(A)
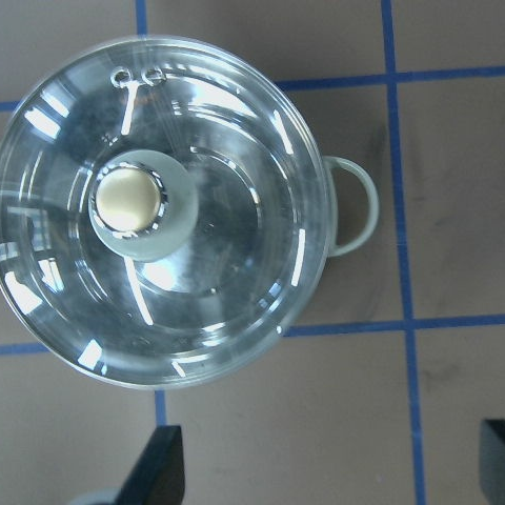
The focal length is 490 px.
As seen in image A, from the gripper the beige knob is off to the left.
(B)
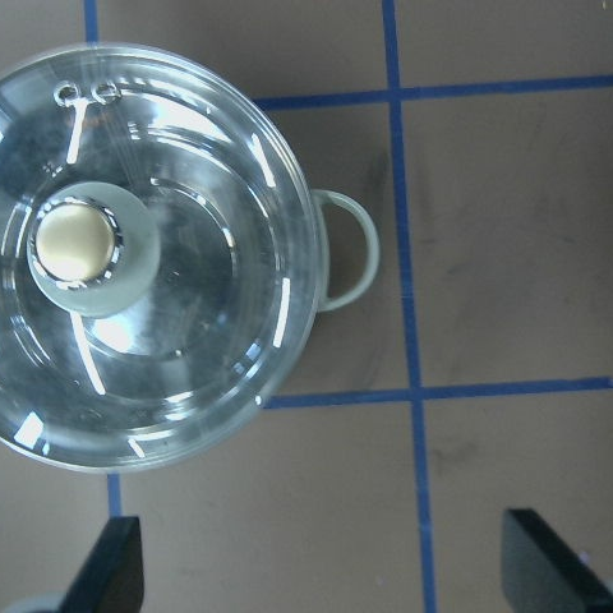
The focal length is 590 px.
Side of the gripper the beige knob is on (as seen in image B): left
